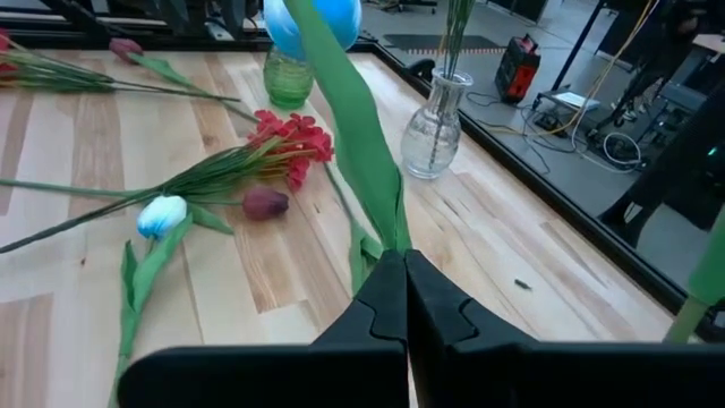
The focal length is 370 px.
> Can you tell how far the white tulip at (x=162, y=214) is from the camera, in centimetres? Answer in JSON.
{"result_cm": 32.5}
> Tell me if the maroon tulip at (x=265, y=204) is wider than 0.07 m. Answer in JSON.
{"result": false}
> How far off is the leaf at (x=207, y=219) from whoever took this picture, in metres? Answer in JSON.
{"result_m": 0.363}
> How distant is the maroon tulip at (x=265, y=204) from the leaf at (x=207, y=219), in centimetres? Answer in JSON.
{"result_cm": 5.8}
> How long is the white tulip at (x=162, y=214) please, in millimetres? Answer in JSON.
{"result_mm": 46}
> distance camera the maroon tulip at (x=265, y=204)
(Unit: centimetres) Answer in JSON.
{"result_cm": 37.3}
